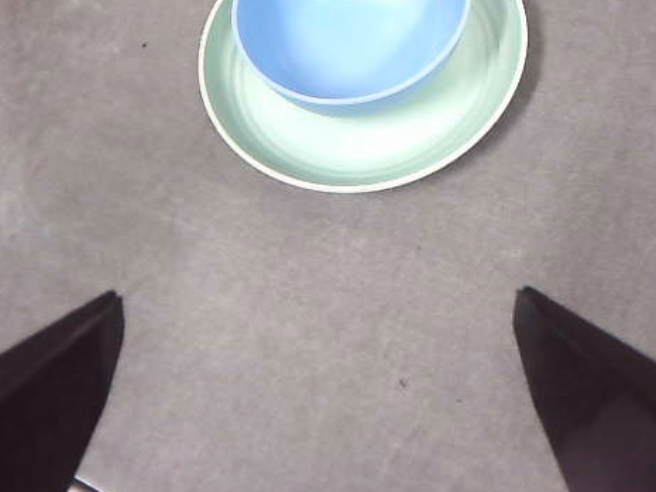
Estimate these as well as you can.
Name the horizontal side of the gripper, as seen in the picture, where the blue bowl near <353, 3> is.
Right.
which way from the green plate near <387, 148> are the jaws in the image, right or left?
Left.
